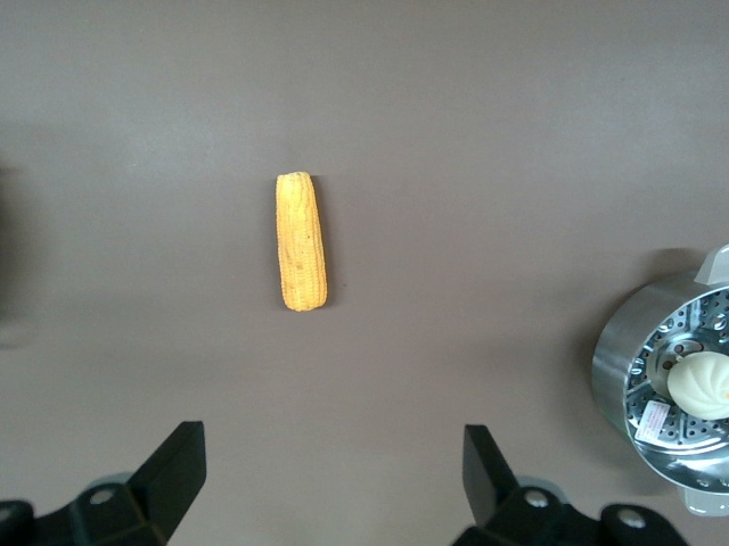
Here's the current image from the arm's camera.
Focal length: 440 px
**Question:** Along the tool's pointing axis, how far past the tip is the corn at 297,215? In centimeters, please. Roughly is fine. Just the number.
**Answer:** 32

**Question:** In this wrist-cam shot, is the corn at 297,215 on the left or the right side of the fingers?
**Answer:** left

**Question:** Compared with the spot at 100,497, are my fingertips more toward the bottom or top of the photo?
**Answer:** top

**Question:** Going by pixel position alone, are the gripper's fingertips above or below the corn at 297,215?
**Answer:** below

